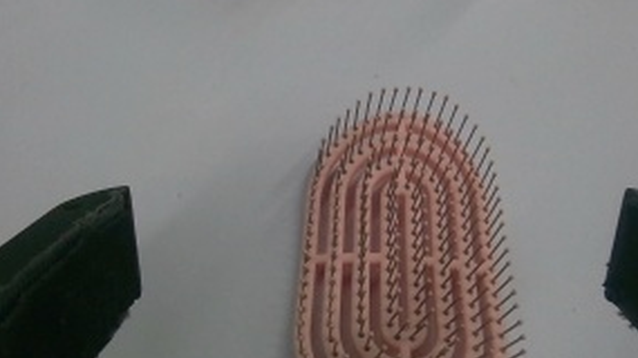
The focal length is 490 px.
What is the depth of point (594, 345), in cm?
17.0
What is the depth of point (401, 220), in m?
0.18
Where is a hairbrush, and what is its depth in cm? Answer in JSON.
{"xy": [410, 336], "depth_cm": 15.4}
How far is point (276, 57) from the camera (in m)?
0.24
